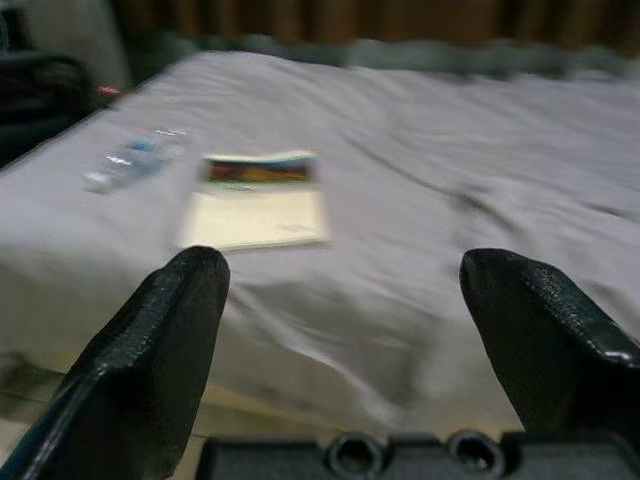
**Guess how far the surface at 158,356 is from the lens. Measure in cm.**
The surface at 158,356 sits about 6.2 cm away.

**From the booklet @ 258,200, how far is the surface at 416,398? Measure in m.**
Just about 0.366 m.

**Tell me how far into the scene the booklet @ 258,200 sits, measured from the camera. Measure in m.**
0.650 m.

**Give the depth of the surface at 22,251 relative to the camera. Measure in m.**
That's 0.566 m.

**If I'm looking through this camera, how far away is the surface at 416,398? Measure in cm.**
Approximately 49.9 cm.

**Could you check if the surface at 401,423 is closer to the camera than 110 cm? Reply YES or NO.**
YES

